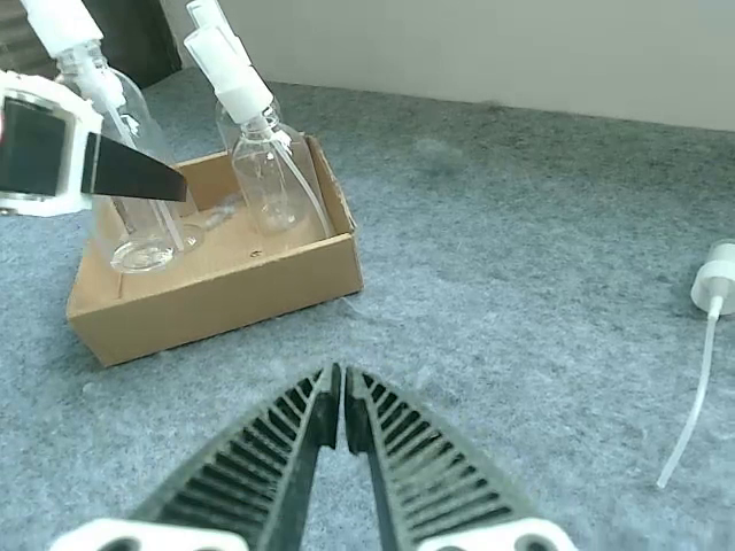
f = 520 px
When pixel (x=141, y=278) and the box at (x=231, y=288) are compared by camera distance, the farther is pixel (x=141, y=278).
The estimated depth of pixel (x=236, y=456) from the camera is 3.7 inches.
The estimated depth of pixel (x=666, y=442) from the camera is 8.3 inches.
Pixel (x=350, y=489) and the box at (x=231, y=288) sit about 4.9 inches from each other.
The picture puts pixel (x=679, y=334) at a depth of 9.8 inches.
